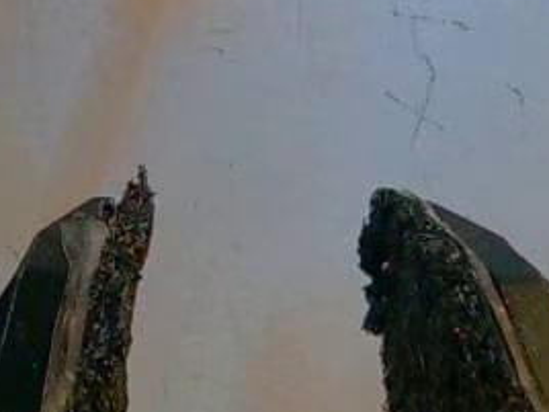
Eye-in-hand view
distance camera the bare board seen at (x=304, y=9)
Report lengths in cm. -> About 18.8 cm.
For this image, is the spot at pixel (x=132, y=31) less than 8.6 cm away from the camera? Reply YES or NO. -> NO
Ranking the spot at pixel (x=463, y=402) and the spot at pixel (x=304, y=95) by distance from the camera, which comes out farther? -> The spot at pixel (x=304, y=95) is deeper.
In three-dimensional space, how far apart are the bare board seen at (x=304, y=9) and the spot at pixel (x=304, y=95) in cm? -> Just about 2.0 cm.
